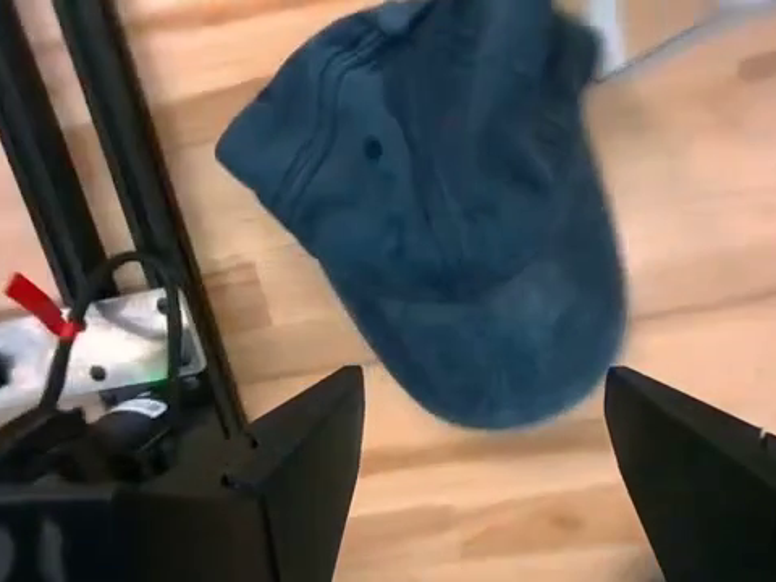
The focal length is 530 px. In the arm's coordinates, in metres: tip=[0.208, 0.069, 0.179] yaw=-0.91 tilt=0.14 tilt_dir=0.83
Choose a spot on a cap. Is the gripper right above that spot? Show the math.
Cap: pixel (451, 243)
Going straight down, the gripper lands at: (470, 280)
Error right in the image ~ -0.008 m
Error up in the image ~ 0.018 m
Image right, in the arm's axes = (cos(yaw), sin(yaw)) = (cos(-0.91), sin(-0.91)) = (0.614, -0.790)
Image up, in the arm's axes = (-sin(yaw), cos(yaw)) = (0.790, 0.614)
Move = error right * image right + error up * image up = -0.008 * (0.614, -0.790) + 0.018 * (0.790, 0.614) = (0.009, 0.017) m
Target = tip + move = (0.208, 0.069) + (0.009, 0.017) = (0.217, 0.086) m
Length of the move = sqrt(0.009**2 + 0.017**2) = 0.019 m
Lined up (within 0.02 m)? 0.019 < 0.02, so yes
